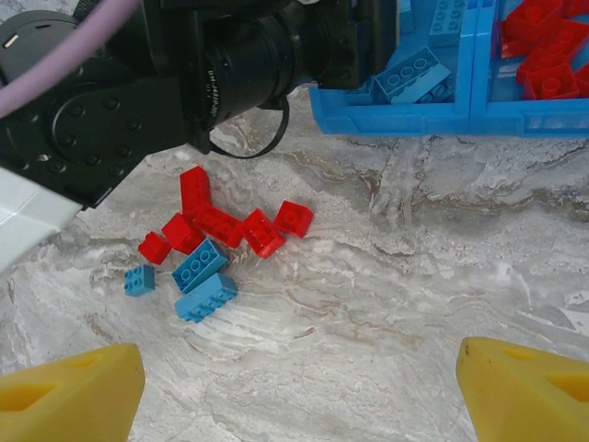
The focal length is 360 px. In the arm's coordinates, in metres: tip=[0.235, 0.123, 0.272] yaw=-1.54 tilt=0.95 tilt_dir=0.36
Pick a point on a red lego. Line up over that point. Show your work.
Red lego: at (293, 220)
Spot straight below the gripper: (424, 376)
Error right in the picture ≈ -0.107 m
Error up in the picture ≈ 0.159 m
Picture right, in the arm's axes = (cos(yaw), sin(yaw)) = (cos(-1.54), sin(-1.54)) = (0.031, -1.000)
Picture up, in the arm's axes = (-sin(yaw), cos(yaw)) = (1.000, 0.031)
Move = error right × picture right + error up × picture up = -0.107 × (0.031, -1.000) + 0.159 × (1.000, 0.031) = (0.156, 0.112) m
New position = tip + move = (0.235, 0.123) + (0.156, 0.112) = (0.391, 0.235) m
Length of the move = √(0.156² + 0.112²) = 0.192 m
Lined up already (within 0.02 m)? 0.192 ≥ 0.02, so no
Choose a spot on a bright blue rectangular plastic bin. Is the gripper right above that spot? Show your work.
Bright blue rectangular plastic bin: at (377, 120)
Spot straight below the gripper: (424, 376)
Error right in the picture ≈ 0.000 m
Error up in the picture ≈ 0.235 m
Picture right, in the arm's axes = (cos(yaw), sin(yaw)) = (cos(-1.54), sin(-1.54)) = (0.031, -1.000)
Picture up, in the arm's axes = (-sin(yaw), cos(yaw)) = (1.000, 0.031)
Move = error right × picture right + error up × picture up = 0.000 × (0.031, -1.000) + 0.235 × (1.000, 0.031) = (0.235, 0.007) m
New position = tip + move = (0.235, 0.123) + (0.235, 0.007) = (0.470, 0.130) m
Length of the move = √(0.235² + 0.007²) = 0.235 m
Lined up (within 0.02 m)? 0.235 ≥ 0.02, so no
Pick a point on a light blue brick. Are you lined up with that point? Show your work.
Light blue brick: at (203, 262)
Spot straight below the gripper: (424, 376)
Error right in the picture ≈ -0.227 m
Error up in the picture ≈ 0.131 m
Picture right, in the arm's axes = (cos(yaw), sin(yaw)) = (cos(-1.54), sin(-1.54)) = (0.031, -1.000)
Picture up, in the arm's axes = (-sin(yaw), cos(yaw)) = (1.000, 0.031)
Move = error right × picture right + error up × picture up = -0.227 × (0.031, -1.000) + 0.131 × (1.000, 0.031) = (0.124, 0.231) m
New position = tip + move = (0.235, 0.123) + (0.124, 0.231) = (0.359, 0.354) m
Length of the move = √(0.124² + 0.231²) = 0.262 m
Lined up (within 0.02 m)? 0.262 ≥ 0.02, so no
